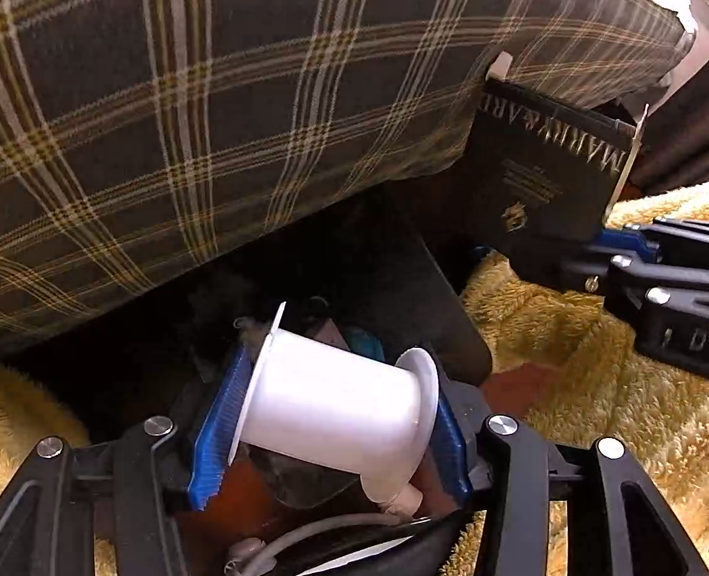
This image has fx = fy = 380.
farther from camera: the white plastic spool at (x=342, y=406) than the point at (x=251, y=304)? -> no
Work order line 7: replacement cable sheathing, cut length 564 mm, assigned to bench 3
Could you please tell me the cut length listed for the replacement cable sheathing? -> 564 mm
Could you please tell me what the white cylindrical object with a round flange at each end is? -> It looks like an empty white spool.
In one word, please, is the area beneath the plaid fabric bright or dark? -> Dark
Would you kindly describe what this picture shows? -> A gripper with blue pads holds a white spool above a dark, cluttered space beside plaid fabric and fluffy yellow material, while another gripper is near a black box on the right.
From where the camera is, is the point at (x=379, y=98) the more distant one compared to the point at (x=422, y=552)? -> no
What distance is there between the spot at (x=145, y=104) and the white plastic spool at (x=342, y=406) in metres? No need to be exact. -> 0.09
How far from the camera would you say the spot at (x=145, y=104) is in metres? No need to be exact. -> 0.07
